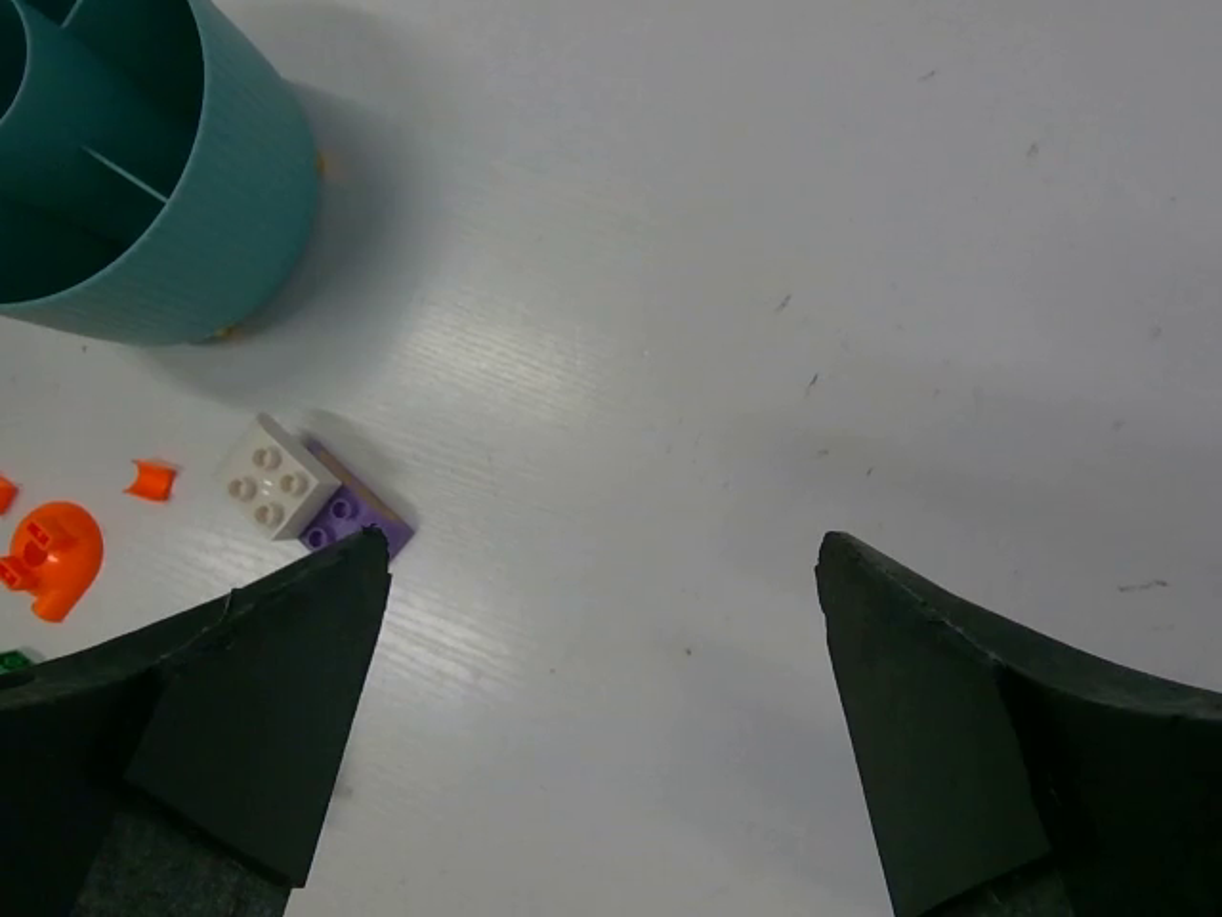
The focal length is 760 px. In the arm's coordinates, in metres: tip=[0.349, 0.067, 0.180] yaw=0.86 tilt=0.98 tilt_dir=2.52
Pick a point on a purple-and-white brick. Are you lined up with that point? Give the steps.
Purple-and-white brick: at (306, 493)
Going straight down, the gripper lands at: (673, 537)
Error right in the image ≈ -0.144 m
Error up in the image ≈ 0.017 m
Image right, in the arm's axes = (cos(yaw), sin(yaw)) = (cos(0.86), sin(0.86)) = (0.652, 0.758)
Image up, in the arm's axes = (-sin(yaw), cos(yaw)) = (-0.758, 0.652)
Move = error right × image right + error up × image up = -0.144 × (0.652, 0.758) + 0.017 × (-0.758, 0.652) = (-0.107, -0.098) m
New position = tip + move = (0.349, 0.067) + (-0.107, -0.098) = (0.242, -0.031) m
Length of the move = √((-0.107)² + (-0.098)²) = 0.145 m
Lined up (within 0.02 m)? 0.145 ≥ 0.02, so no
